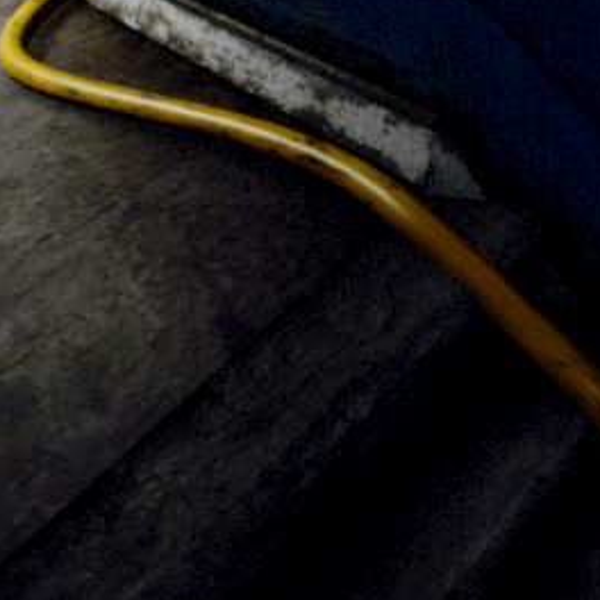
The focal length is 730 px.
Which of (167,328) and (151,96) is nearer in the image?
(167,328)

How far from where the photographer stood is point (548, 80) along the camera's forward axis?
3.76 feet

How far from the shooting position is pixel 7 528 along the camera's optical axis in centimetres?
141

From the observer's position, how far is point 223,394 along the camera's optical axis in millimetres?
1411

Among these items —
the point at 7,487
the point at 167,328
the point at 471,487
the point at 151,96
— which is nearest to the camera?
the point at 471,487

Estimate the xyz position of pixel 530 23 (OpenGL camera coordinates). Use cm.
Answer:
(37, 45, -109)

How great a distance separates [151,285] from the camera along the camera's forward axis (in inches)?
65.2

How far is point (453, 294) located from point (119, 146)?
106cm

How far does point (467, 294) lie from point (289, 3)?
2.64 ft

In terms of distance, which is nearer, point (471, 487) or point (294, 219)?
point (471, 487)

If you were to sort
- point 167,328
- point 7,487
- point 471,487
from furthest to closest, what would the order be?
point 167,328
point 7,487
point 471,487

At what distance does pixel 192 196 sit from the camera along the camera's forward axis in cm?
180

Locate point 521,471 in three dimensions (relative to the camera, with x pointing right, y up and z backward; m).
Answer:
(0.41, -0.30, -1.35)

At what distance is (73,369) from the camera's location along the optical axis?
158 cm

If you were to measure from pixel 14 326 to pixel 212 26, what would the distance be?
3.11 feet

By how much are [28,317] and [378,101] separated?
90 centimetres

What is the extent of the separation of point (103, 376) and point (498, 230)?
33.1 inches

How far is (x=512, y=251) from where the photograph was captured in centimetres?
143

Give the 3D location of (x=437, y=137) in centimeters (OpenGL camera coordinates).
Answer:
(30, 35, -150)

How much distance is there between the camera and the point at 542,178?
1354 millimetres

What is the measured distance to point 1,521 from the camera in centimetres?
142

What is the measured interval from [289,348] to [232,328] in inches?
6.1
